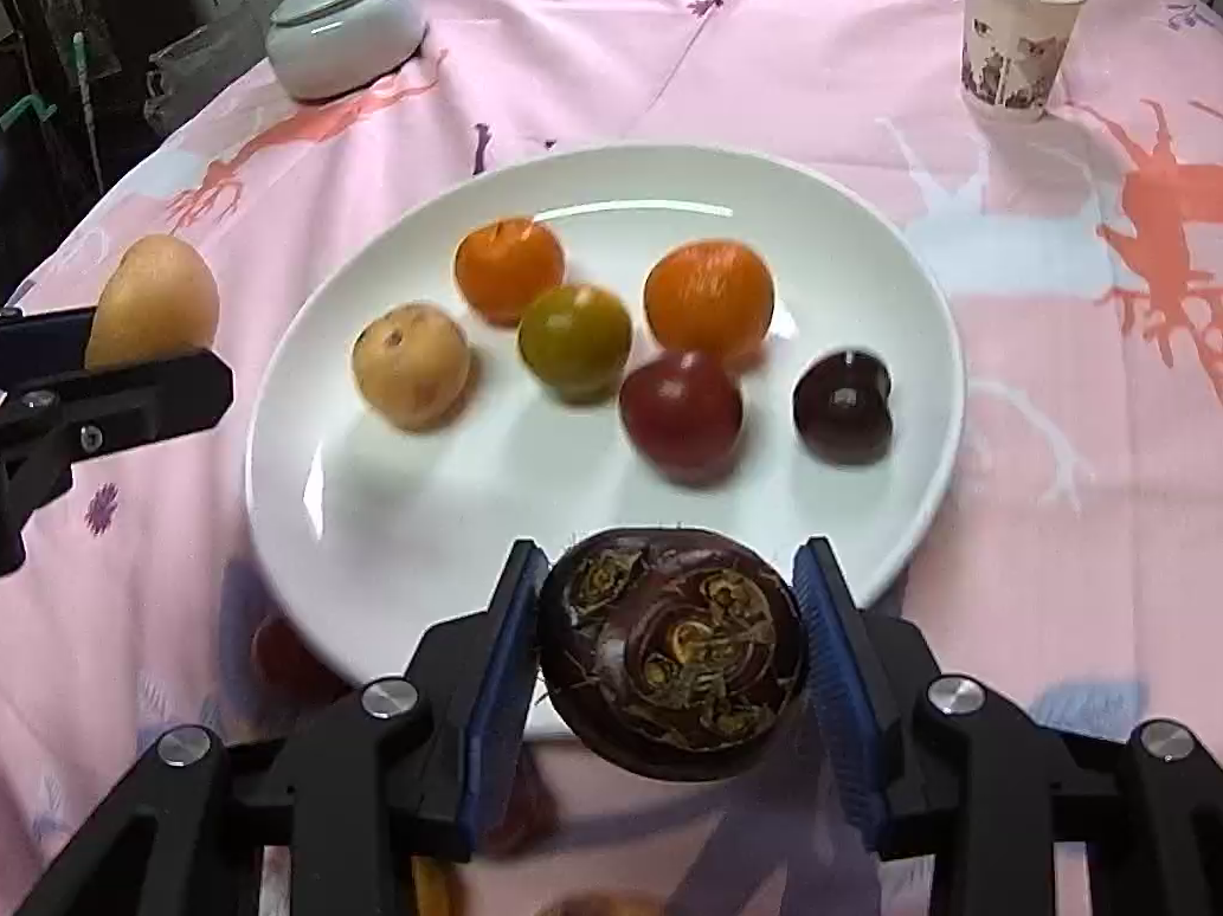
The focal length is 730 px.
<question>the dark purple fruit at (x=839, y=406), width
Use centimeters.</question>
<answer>About 3.0cm</answer>
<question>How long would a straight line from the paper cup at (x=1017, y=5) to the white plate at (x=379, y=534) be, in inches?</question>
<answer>About 14.7in</answer>
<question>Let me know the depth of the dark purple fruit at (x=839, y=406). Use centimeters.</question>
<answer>About 21.9cm</answer>
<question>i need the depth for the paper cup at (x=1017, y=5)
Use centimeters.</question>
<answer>About 30.5cm</answer>
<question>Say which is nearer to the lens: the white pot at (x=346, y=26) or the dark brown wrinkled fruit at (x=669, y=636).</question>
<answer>The dark brown wrinkled fruit</answer>
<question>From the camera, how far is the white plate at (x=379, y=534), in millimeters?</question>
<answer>About 235mm</answer>
